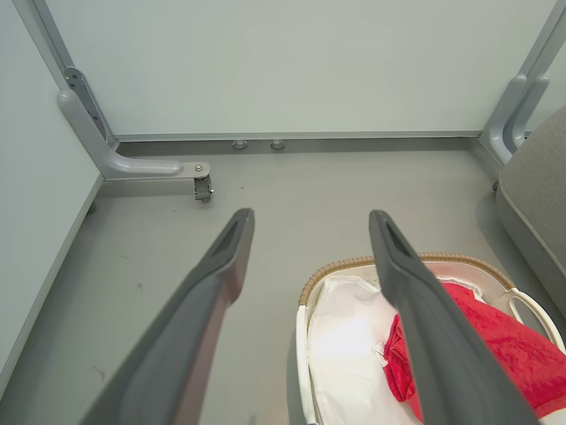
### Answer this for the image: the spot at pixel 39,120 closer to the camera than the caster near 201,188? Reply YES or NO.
YES

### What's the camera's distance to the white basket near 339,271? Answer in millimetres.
Close to 385 millimetres.

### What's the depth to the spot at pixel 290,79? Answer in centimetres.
Approximately 59.6 centimetres.

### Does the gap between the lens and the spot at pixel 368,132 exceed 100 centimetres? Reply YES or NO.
NO

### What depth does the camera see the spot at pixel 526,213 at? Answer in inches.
About 18.6 inches from the camera.

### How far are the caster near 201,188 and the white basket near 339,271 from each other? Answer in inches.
They're about 14.1 inches apart.

